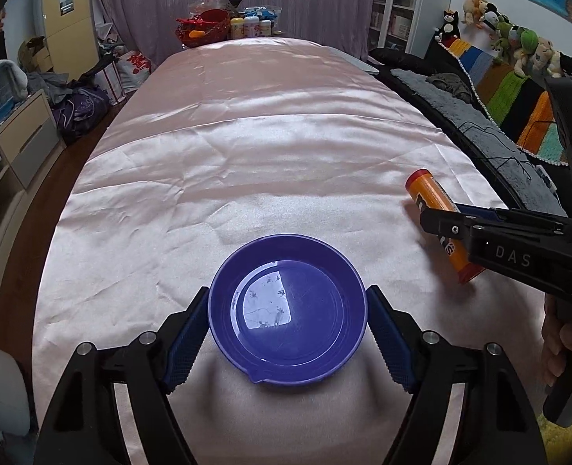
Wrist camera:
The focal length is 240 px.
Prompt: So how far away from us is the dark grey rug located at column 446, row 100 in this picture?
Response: 914 mm, roughly.

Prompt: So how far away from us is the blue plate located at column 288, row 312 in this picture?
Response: 120 mm, roughly.

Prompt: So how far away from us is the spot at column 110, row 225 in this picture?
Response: 177 mm, roughly.

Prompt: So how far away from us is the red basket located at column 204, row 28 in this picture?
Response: 591 mm, roughly.

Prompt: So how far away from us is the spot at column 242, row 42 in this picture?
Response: 603 mm, roughly.

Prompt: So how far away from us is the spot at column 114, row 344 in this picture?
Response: 121 mm, roughly.

